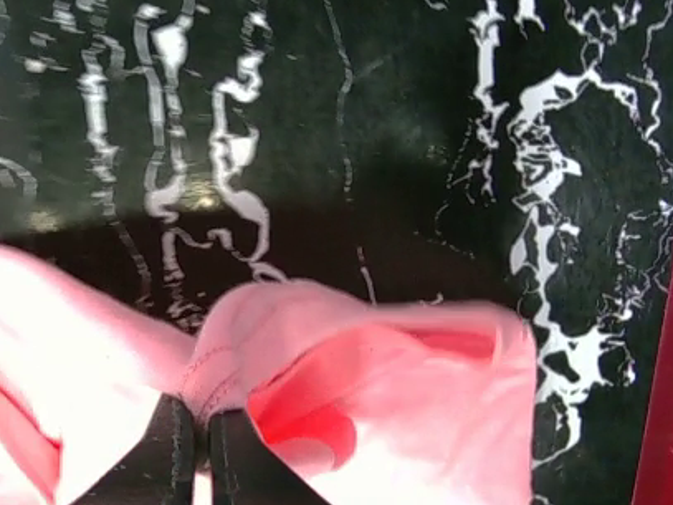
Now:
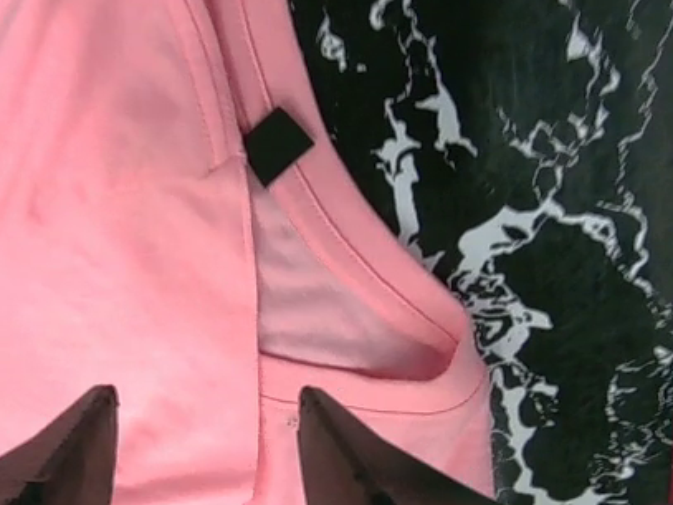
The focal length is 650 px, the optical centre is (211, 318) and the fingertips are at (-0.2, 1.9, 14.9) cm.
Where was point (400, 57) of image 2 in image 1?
out of view
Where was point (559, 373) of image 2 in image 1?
[582, 216]
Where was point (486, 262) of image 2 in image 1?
[539, 114]
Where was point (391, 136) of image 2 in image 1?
[483, 9]
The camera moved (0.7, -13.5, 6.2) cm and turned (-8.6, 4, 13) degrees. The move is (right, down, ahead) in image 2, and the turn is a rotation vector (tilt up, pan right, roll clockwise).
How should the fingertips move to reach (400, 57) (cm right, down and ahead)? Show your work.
Same point in image 1: out of view, so can't triangulate
Depth ≈ 17.9 cm
Right of the camera = (x − centre x) × depth / focal length = (400 − 211) × 17.9 / 650 = 5.2 cm
Down from the camera = (y − centre y) × depth / focal length = (57 − 318) × 17.9 / 650 = -7.2 cm
From the fingertips = (right, down, depth) − fingertips = (5.2, -7.2, 17.9) − (-0.2, 1.9, 14.9) = (5.4, -9.1, 3.0) cm
Between the fingers? no
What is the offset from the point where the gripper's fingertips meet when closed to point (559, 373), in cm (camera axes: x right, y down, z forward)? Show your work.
Same point in image 1: (582, 216)
Lens distortion: small
Without the rotation = (582, 216) rotated by (8.6, -4, -13) degrees = (496, 41)
Parallax in y = 41 − 373 = -332 px
Pixels from centre = 41 − 318 = -277 px
Depth = (focal length × move down − pixels from centre × move ahead) / parallax = (650 × (-13.5) − (-277) × 6.2) / (-332) = (-8775 − (-1717.4)) / (-332) = -7057.6 / (-332) = 21.3 cm
Right of the camera = (x − centre x) × depth / focal length = (559 − 211) × 21.3 / 650 = 11.4 cm
Down from the camera = (y − centre y) × depth / focal length = (373 − 318) × 21.3 / 650 = 1.8 cm
From the fingertips = (right, down, depth) − fingertips = (11.4, 1.8, 21.3) − (-0.2, 1.9, 14.9) = (11.6, -0.1, 6.4) cm
Between the fingers? no
